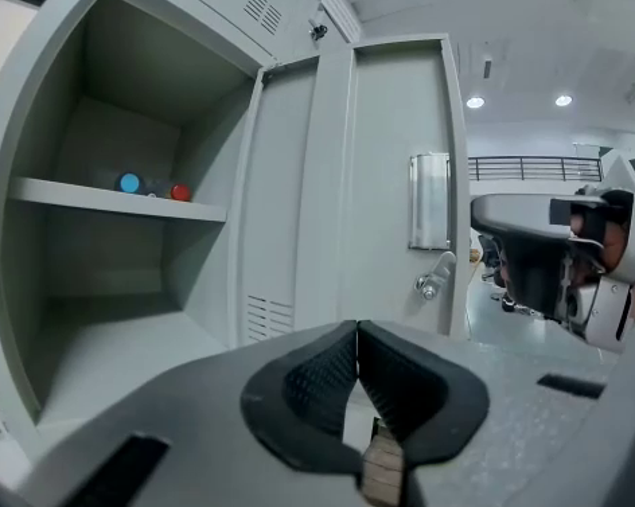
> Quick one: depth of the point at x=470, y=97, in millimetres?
3469 millimetres.
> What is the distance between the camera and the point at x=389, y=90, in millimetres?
182 millimetres.
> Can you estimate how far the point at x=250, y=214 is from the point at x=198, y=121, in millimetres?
346 millimetres.
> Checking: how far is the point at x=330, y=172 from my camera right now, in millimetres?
213 millimetres.
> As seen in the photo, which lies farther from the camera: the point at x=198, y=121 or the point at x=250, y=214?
The point at x=198, y=121.
